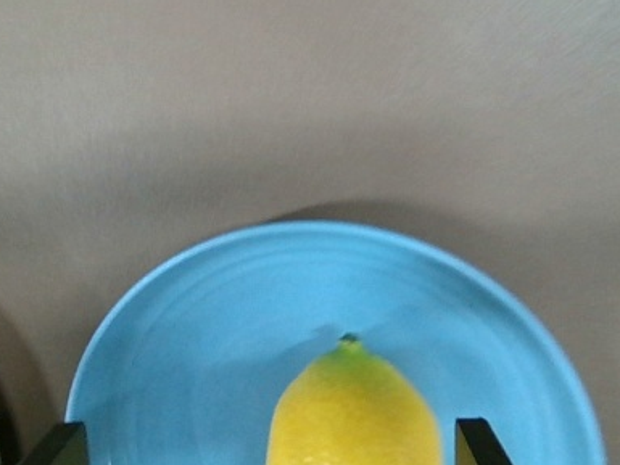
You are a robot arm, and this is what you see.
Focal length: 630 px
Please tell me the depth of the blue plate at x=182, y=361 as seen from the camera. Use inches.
9.9 inches.
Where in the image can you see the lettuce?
I can't see the lettuce here.
